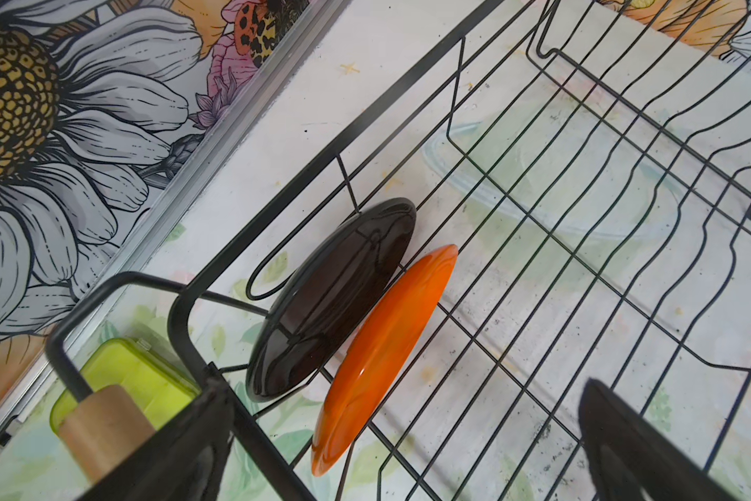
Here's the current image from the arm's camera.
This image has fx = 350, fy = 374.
**Compared with the orange plate seen at (x=383, y=343), is the dish rack seen at (x=663, y=208) further right or left in the photo?
A) left
B) right**
B

**Which vertical direction in the frame gets the orange plate seen at (x=383, y=343) over to the dish rack seen at (x=663, y=208)?
A) up
B) down**
A

**If someone dragged the orange plate seen at (x=383, y=343) to the dish rack seen at (x=663, y=208), would that drag bring the object closer to the camera or farther from it?
A) closer
B) farther**
B

